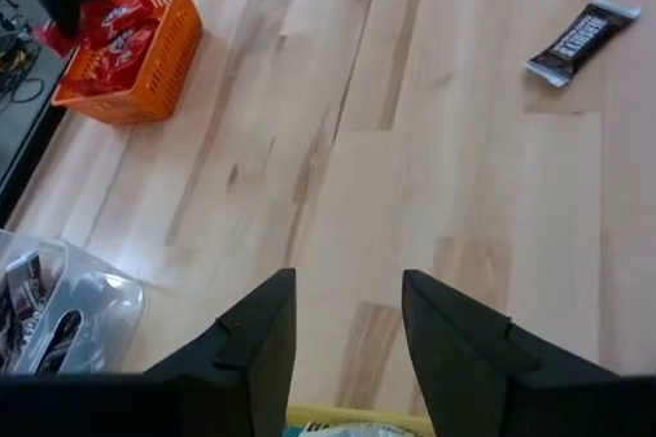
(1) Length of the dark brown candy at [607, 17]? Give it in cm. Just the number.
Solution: 7.3
